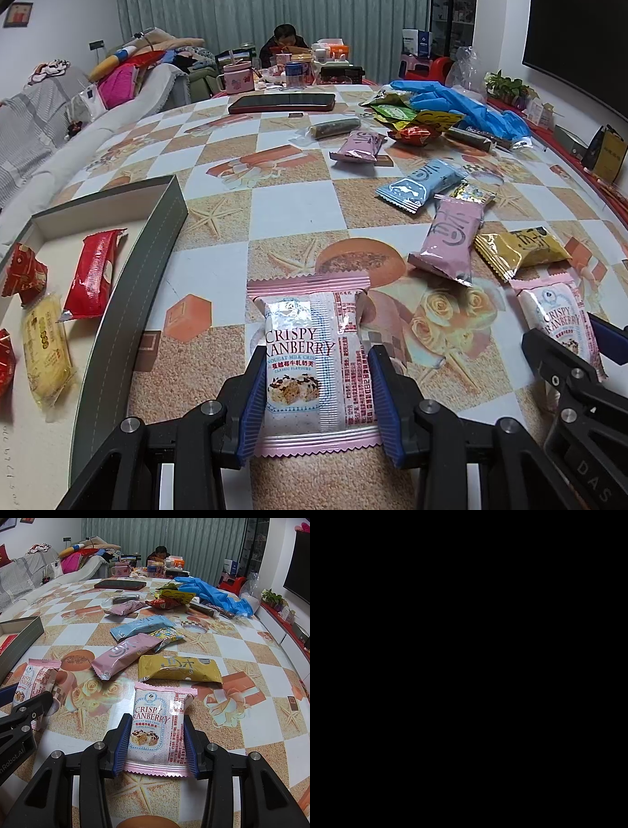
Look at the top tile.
how about the spot at pixel <476, 426>, is it farther than 14 cm from the camera
nope
Work out how far the grey open box at pixel <153, 247> is from the camera's viewpoint. Answer in a sentence.
The z-distance from the camera to the grey open box at pixel <153, 247> is 15.2 cm.
nearer the camera? the pink Crispy Cranberry packet at pixel <310, 365> or the spot at pixel <373, 181>
Answer in a sentence.
In the depth comparison of the pink Crispy Cranberry packet at pixel <310, 365> and the spot at pixel <373, 181>, the closer one is the pink Crispy Cranberry packet at pixel <310, 365>.
i need the depth for the spot at pixel <472, 459>
Answer in a sentence.
The camera is separated from the spot at pixel <472, 459> by 5.5 cm.
How far does the spot at pixel <226, 86> lie from the point of view of this shot? Answer in a sentence.
Looking through the camera, the spot at pixel <226, 86> is about 78.2 cm away.
What is the Euclidean distance between the pink Crispy Cranberry packet at pixel <310, 365> and the grey open box at pixel <153, 247>? Answer in a sentence.
Going straight from the pink Crispy Cranberry packet at pixel <310, 365> to the grey open box at pixel <153, 247> covers 12.0 cm.
